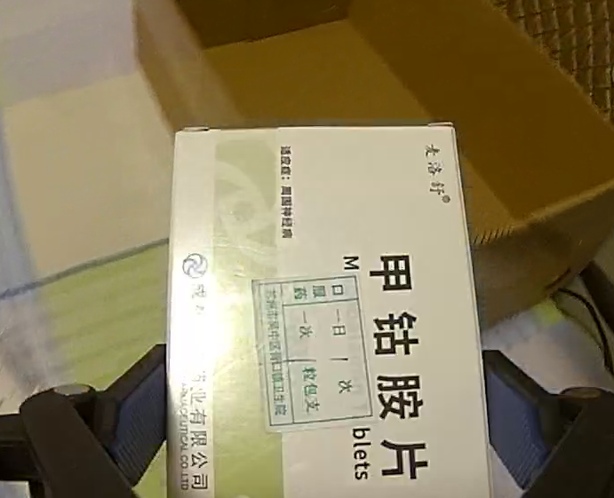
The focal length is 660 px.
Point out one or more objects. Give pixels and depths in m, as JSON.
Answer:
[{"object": "white medicine box", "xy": [328, 308], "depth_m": 0.144}]

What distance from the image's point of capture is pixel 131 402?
119mm

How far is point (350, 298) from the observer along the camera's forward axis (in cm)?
14.4

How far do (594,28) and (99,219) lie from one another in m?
0.67

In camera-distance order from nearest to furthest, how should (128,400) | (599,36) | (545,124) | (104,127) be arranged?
(128,400) → (545,124) → (104,127) → (599,36)

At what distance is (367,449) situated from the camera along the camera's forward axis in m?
0.13

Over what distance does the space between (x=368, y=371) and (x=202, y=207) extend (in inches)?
2.08

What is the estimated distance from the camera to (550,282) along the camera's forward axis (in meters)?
0.43

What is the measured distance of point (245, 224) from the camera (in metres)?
0.15

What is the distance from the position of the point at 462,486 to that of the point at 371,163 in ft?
0.25

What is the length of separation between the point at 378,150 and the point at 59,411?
3.79 inches

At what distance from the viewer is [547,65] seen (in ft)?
1.33

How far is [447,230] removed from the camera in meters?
0.15

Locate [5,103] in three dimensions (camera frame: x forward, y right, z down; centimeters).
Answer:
(49.5, -24.8, -11.6)

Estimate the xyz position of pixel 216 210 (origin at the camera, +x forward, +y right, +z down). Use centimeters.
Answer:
(15.1, -2.1, -0.9)

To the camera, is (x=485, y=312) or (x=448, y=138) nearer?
(x=448, y=138)

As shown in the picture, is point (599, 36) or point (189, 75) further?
point (599, 36)

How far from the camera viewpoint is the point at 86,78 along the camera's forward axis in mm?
525
